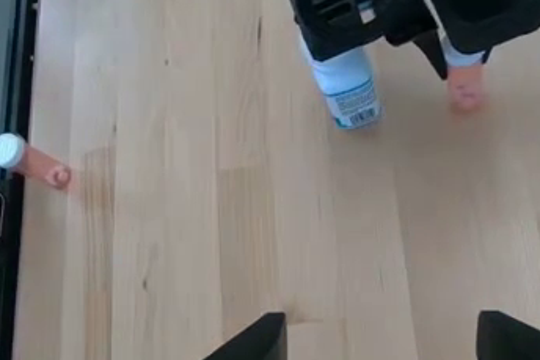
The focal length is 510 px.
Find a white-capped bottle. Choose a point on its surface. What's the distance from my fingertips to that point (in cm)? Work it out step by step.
Where the fingertips would meet: at (385, 334), depth: about 10.9 cm
White-capped bottle: at (344, 74), depth: about 33.2 cm
Ahead = object depth - fingertip depth = 33.2 - 10.9 = 22.3 cm
Right of the fingertips: about -0.5 cm
Down from the fingertips: about -13.1 cm
Total distance = sqrt(ahead^2 + right^2 + down^2) = sqrt(22.3^2 + (-0.5)^2 + (-13.1)^2) = 25.9 cm
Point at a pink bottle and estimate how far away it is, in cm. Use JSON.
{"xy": [13, 154], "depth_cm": 39.1}
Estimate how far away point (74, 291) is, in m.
0.42
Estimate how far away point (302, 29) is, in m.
0.28
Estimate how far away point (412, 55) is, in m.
0.40
